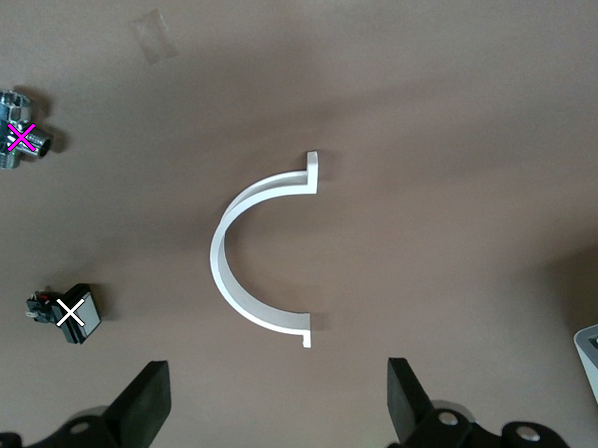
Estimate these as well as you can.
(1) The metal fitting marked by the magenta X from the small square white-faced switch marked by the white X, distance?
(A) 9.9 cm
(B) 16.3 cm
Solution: B
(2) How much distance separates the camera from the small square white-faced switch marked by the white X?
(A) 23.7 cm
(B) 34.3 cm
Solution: B
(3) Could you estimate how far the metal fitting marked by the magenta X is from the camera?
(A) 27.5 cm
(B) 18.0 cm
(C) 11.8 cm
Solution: A
